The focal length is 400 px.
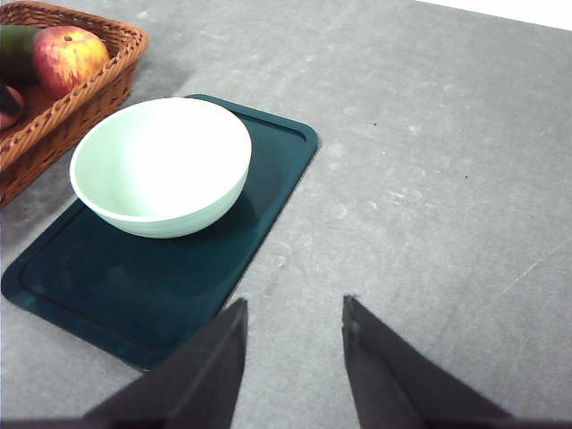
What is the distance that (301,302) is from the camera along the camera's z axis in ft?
0.989

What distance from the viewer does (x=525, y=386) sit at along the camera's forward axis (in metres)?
0.266

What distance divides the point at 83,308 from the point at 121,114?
0.512 feet

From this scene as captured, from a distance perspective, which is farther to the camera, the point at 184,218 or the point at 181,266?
the point at 181,266

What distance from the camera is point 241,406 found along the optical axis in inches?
10.16

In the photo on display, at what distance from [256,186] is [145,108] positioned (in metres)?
0.115

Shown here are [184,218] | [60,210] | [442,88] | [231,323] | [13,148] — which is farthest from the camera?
[442,88]

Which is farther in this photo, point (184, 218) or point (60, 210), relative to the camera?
point (60, 210)

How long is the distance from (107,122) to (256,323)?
0.198 meters

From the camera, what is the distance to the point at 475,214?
1.158 ft

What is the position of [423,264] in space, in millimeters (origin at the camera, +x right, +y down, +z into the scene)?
(103, 41, 321)

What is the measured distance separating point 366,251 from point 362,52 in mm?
294

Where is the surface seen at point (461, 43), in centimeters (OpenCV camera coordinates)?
(21.5, -21.8, 52.2)

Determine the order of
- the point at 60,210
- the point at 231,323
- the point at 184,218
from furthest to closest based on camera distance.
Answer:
1. the point at 60,210
2. the point at 184,218
3. the point at 231,323

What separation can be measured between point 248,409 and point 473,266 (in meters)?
0.200

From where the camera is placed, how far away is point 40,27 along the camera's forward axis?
1.499 ft

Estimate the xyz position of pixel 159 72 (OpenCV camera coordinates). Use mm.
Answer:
(-158, -166, 479)

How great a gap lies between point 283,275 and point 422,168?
0.175 meters

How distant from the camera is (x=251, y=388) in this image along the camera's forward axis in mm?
265

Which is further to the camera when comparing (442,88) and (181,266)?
(442,88)

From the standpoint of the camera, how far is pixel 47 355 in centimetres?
27.6

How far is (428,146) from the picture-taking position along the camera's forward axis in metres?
0.405

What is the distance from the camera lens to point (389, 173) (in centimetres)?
38.2
